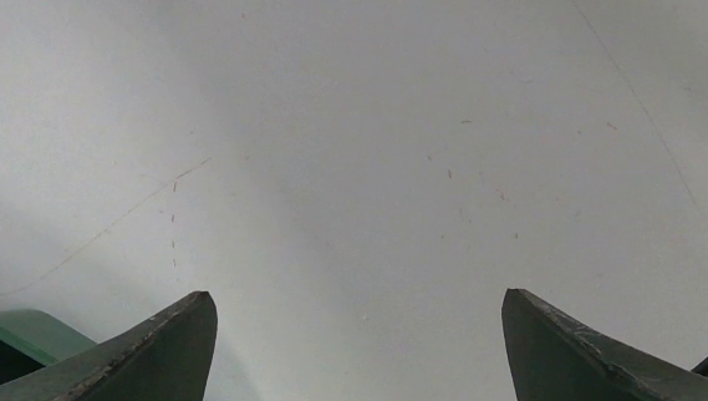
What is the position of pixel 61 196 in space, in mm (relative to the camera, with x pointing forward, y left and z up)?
(321, 174, 2)

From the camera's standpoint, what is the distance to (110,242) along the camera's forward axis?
1.059 ft

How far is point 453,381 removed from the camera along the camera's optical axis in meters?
0.351

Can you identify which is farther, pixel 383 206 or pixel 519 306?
pixel 383 206

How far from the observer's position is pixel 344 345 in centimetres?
34.0

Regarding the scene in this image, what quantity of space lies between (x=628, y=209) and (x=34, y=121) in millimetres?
396

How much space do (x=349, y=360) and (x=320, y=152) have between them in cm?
13.5

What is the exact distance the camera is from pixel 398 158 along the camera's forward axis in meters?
0.357

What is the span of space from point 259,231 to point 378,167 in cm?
8.8

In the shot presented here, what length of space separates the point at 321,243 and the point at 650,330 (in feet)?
0.810

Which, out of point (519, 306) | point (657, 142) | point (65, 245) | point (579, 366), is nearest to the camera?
point (579, 366)

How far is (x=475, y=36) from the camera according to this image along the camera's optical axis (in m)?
0.373

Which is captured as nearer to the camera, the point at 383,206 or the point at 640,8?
the point at 383,206

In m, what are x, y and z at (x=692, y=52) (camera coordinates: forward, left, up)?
(0.401, -0.253, 0.110)

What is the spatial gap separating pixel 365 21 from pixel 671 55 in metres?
0.231

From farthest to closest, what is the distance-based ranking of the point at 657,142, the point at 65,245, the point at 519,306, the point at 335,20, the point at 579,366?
the point at 657,142 → the point at 335,20 → the point at 65,245 → the point at 519,306 → the point at 579,366

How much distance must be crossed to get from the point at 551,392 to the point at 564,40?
1.093ft

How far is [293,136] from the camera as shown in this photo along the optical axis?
34.6 centimetres

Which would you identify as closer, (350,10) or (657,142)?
(350,10)

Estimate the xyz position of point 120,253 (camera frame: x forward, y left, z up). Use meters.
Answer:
(0.323, 0.141, -0.032)

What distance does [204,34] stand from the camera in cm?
34.3

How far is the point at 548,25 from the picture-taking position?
0.383 metres

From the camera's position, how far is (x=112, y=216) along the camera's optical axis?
325mm
